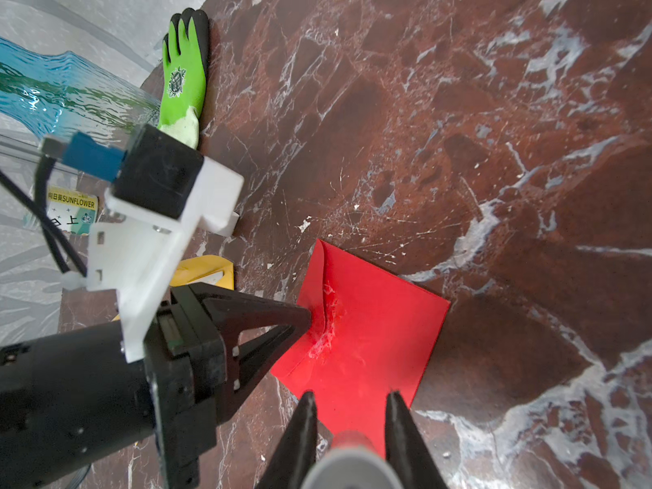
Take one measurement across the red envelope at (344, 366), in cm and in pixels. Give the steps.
Real size ≈ 10.8 cm
Edges: (321, 421), (385, 271)
Size in pixels = √((385 − 321)² + (421 − 271)²) = 163 px
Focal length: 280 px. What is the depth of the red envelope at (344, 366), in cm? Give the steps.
Distance = focal length × real size / size in pixels = 280 × 10.8 / 163 = 18.6 cm
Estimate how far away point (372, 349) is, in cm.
18.3
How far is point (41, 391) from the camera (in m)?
0.11
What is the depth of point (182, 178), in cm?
12.2
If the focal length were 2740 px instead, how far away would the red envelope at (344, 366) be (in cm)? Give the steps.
Distance = focal length × real size / size in pixels = 2740 × 10.8 / 163 = 181.5 cm
